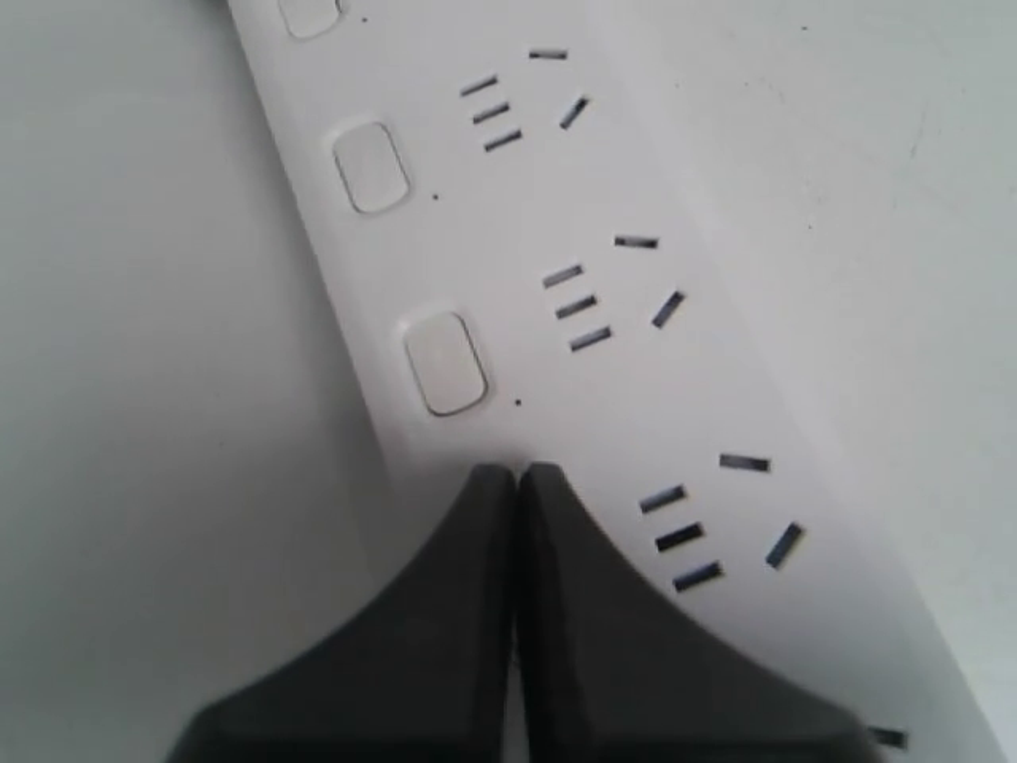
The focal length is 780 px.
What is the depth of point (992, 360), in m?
0.129
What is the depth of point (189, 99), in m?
0.157
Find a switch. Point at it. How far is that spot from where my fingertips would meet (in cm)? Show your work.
Where the fingertips would meet: pixel (516, 569), depth ≈ 12.0 cm
Switch: pixel (445, 363), depth ≈ 12.7 cm
Forward = object depth - fingertip depth = 12.7 - 12.0 = 0.7 cm
Right of the fingertips ≈ -1.1 cm
Down from the fingertips ≈ -3.2 cm
Distance = √(forward² + right² + down²) = √(0.7² + (-1.1)² + (-3.2)²) = 3.5 cm
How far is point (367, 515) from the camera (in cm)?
13.8
